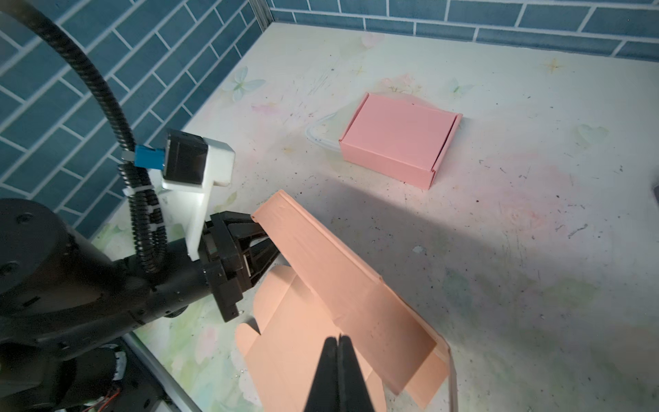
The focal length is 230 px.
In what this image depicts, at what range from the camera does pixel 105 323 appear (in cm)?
17.2

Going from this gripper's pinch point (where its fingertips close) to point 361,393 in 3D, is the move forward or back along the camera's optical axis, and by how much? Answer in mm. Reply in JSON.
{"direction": "back", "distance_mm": 29}

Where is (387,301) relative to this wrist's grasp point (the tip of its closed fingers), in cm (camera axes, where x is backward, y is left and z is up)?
(-5.6, -3.5, -0.2)

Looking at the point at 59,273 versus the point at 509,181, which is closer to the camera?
the point at 59,273

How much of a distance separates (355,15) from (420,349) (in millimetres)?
674

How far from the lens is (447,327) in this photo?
0.28 metres

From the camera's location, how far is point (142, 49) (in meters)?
0.49

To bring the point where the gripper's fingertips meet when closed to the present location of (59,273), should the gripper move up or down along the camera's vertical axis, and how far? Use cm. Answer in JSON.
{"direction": "up", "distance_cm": 2.1}

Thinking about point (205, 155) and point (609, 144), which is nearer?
point (205, 155)

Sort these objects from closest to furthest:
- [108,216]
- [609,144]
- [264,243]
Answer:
[264,243], [609,144], [108,216]

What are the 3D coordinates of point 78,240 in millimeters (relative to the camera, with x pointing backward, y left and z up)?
(-140, 155, -14)

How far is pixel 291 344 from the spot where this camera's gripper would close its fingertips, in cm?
18.4

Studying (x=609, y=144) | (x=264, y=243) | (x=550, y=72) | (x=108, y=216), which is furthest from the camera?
(x=108, y=216)

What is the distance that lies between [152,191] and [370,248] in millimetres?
254

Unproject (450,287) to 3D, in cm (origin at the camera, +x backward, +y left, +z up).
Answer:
(-29.2, -14.4, -8.5)

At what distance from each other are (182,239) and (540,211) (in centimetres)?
41.8

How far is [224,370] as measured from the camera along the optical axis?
315mm

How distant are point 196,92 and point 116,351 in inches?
21.82

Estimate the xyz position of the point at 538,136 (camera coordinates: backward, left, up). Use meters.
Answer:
(-0.345, -0.301, 0.111)

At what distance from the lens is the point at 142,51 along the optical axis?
48.7cm

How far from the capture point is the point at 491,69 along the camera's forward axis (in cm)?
41.3

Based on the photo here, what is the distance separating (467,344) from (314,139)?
0.38 meters

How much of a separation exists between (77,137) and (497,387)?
0.77 m

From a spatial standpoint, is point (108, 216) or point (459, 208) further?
point (108, 216)

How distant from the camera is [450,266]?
30.2 centimetres

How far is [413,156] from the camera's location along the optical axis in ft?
1.08

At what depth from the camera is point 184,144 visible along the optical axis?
0.555ft
